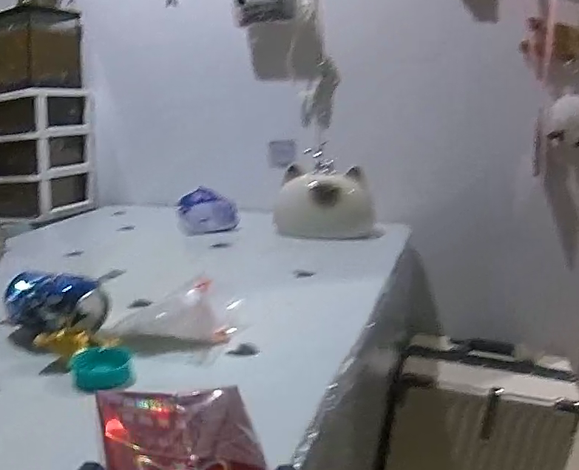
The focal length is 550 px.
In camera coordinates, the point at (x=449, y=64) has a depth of 40 inches.
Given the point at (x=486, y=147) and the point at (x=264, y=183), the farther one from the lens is the point at (x=264, y=183).
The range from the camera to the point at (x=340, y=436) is 18 inches.
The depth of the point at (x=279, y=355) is 19 inches.
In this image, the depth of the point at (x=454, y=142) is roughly 41 inches.
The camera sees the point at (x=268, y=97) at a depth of 45 inches.
